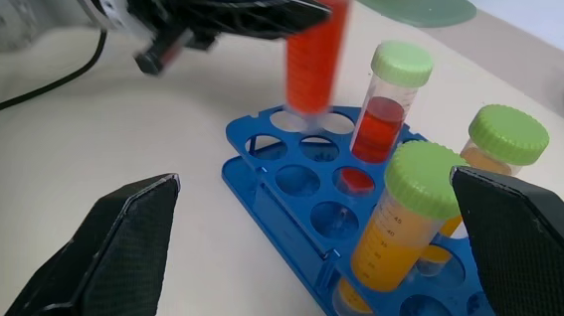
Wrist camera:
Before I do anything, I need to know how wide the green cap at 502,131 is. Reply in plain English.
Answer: 1.3 inches or so.
